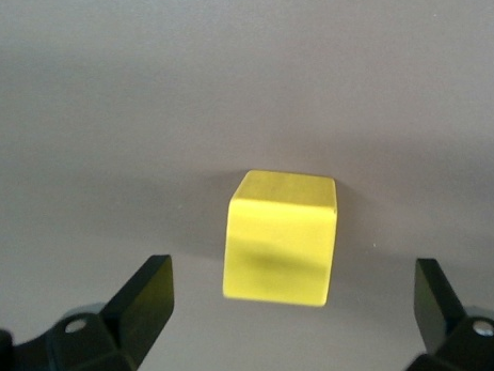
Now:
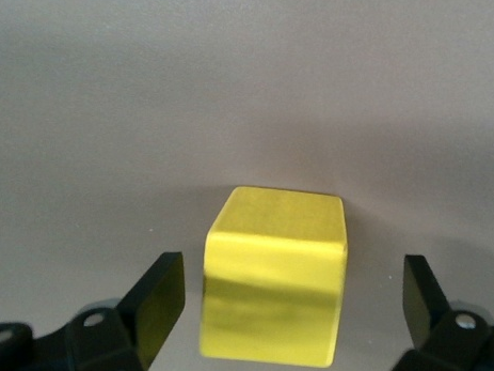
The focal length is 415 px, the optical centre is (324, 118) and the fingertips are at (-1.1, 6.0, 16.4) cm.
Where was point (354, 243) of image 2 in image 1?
[345, 216]
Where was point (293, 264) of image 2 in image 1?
[295, 223]
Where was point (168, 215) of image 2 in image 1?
[194, 193]
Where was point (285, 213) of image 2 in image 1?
[289, 187]
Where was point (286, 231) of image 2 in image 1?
[289, 199]
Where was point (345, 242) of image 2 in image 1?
[335, 207]
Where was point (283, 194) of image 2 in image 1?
[287, 175]
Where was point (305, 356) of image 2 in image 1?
[304, 297]
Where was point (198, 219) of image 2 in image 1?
[219, 197]
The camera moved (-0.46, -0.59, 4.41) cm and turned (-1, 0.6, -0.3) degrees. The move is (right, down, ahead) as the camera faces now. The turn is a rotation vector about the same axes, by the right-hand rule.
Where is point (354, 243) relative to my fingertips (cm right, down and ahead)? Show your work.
Match in image 1: (345, 216)
Lens distortion: small
Corrected for the turn = (345, 216) rotated by (1, -0.6, 0.3) degrees = (340, 208)
Shift in y = 208 − 243 = -35 px
Pixels from centre = 208 − 118 = 90 px
Depth = (focal length × move down − pixels from centre × move ahead) / shift = (415 × (-0.59) − 90 × 4.41) / (-35) = (-244.85 − 396.9) / (-35) = -641.75 / (-35) = 18.3 cm
Right of the camera = (x − centre x) × depth / focal length = (354 − 324) × 18.3 / 415 = 1.3 cm
Down from the camera = (y − centre y) × depth / focal length = (243 − 118) × 18.3 / 415 = 5.5 cm
Offset = (right, down, depth) − fingertips = (1.3, 5.5, 18.3) − (-1.1, 6.0, 16.4) = (2.4, -0.5, 1.9) cm
If I closed now, would that point be between the fingertips? no
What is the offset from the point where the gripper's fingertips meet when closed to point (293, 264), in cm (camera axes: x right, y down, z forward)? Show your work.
Match in image 1: (295, 223)
Lens distortion: small
Corrected for the turn = (295, 223) rotated by (1, -0.6, 0.3) degrees = (290, 215)
Shift in y = 215 − 264 = -49 px
Pixels from centre = 215 − 118 = 97 px
Depth = (focal length × move down − pixels from centre × move ahead) / shift = (415 × (-0.59) − 97 × 4.41) / (-49) = (-244.85 − 427.77) / (-49) = -672.62 / (-49) = 13.7 cm
Right of the camera = (x − centre x) × depth / focal length = (293 − 324) × 13.7 / 415 = -1.0 cm
Down from the camera = (y − centre y) × depth / focal length = (264 − 118) × 13.7 / 415 = 4.8 cm
Offset = (right, down, depth) − fingertips = (-1.0, 4.8, 13.7) − (-1.1, 6.0, 16.4) = (0.1, -1.2, -2.7) cm
If I closed now, would that point be between the fingertips? maybe
